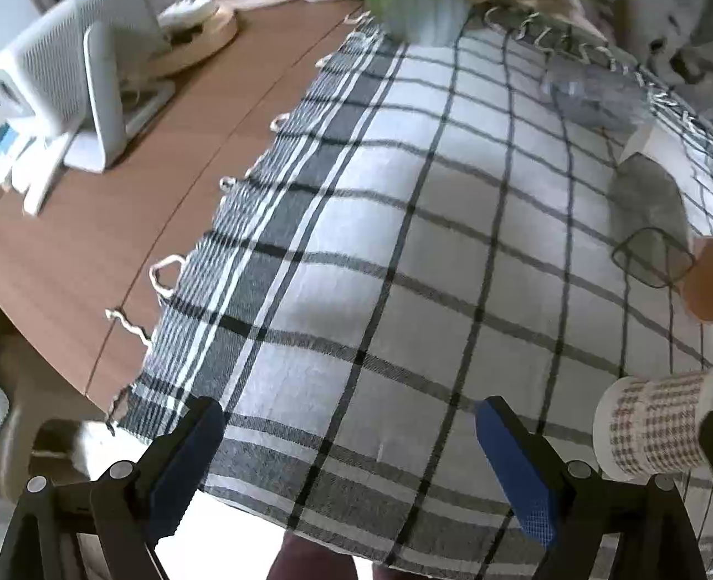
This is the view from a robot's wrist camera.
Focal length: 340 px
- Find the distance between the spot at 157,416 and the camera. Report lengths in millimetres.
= 179
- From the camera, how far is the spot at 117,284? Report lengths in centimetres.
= 21.7
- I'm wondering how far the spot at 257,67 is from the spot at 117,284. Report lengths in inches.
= 10.9
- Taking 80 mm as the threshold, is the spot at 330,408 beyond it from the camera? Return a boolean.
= true
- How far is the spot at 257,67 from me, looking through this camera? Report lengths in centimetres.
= 31.6
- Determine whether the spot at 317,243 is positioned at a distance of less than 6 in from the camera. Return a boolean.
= false
